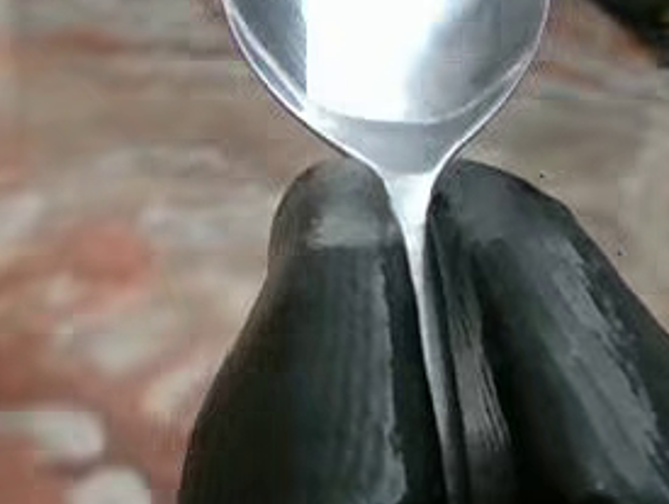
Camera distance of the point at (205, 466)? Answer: 66 mm.
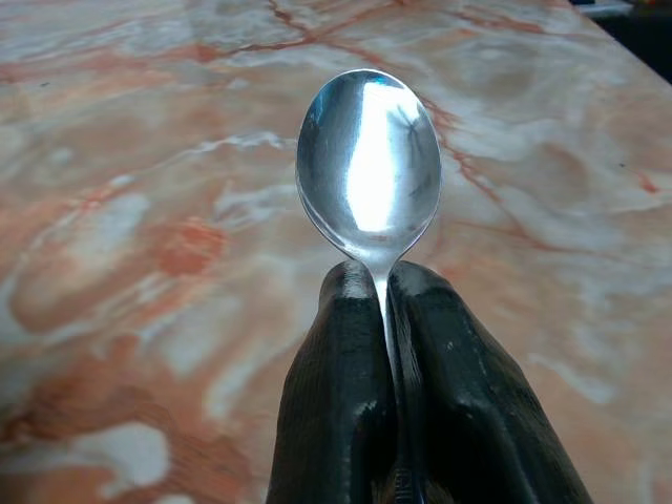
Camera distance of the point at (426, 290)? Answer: 79 mm.
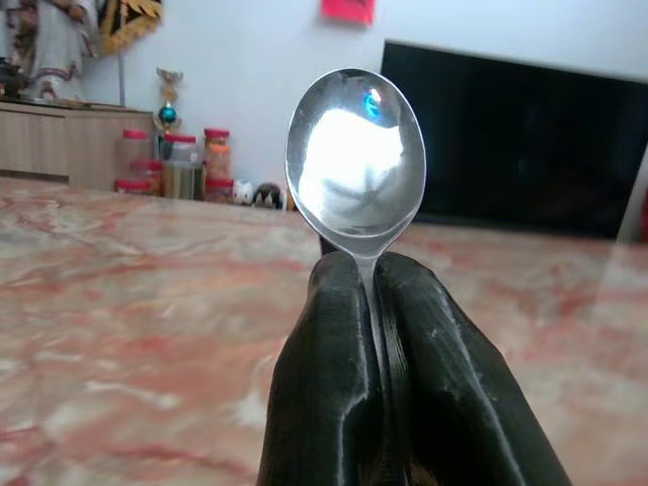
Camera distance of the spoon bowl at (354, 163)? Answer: 118 mm.
